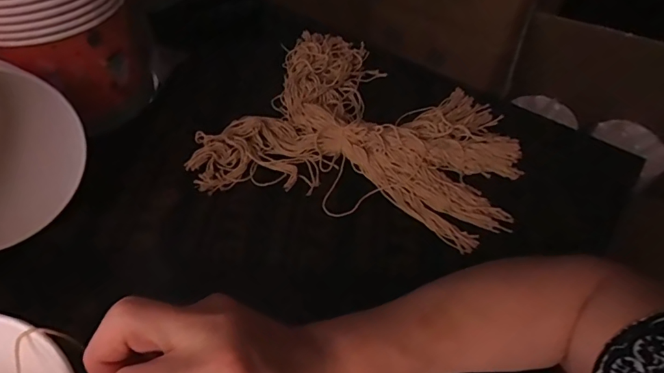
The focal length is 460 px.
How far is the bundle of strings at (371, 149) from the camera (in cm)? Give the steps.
Opposite edges: (194, 139), (510, 214)
Real span ≈ 36.9 cm
Span in the image = sqrt((510 - 194)^2 + (214 - 139)^2) = 325 px
Distance from the camera = focal length * real span / span in the image = 460 * 36.9 / 325 = 52.2 cm
